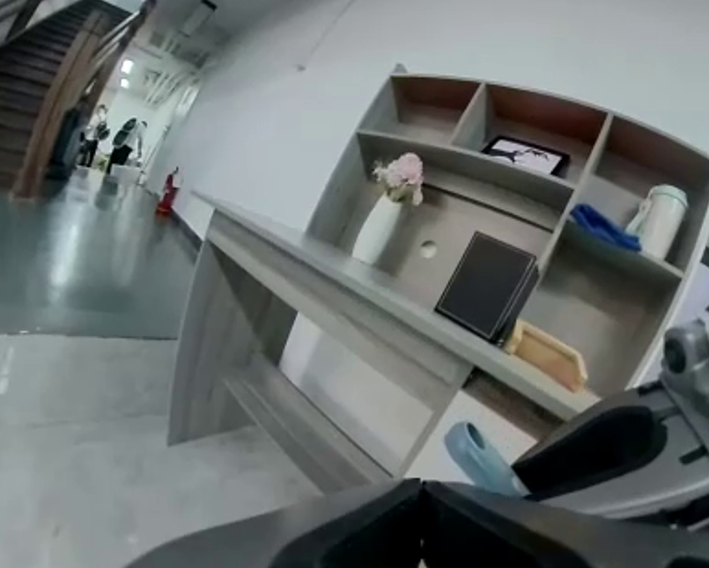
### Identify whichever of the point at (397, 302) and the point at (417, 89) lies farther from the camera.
The point at (417, 89).

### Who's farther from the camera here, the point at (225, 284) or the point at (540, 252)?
The point at (225, 284).

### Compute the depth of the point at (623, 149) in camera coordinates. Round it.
0.45 m.

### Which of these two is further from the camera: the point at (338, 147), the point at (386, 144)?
The point at (338, 147).

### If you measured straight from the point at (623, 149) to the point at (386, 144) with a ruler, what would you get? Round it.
0.60 m.

